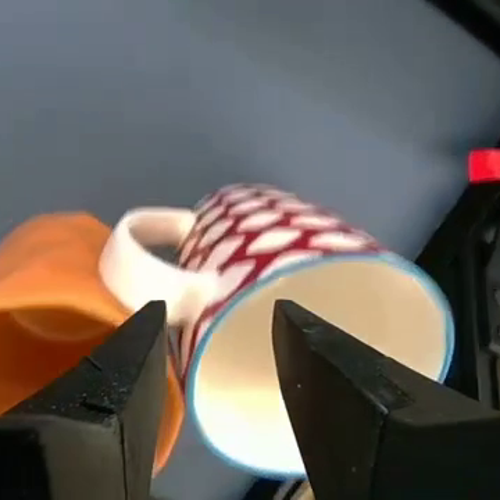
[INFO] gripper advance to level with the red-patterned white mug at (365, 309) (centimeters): 3.8
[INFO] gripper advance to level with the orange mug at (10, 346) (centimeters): 8.5
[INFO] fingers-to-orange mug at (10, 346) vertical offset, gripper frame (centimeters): 5.9 down
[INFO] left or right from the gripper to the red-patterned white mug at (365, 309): right
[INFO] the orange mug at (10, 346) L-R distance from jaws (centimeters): 9.4 to the left
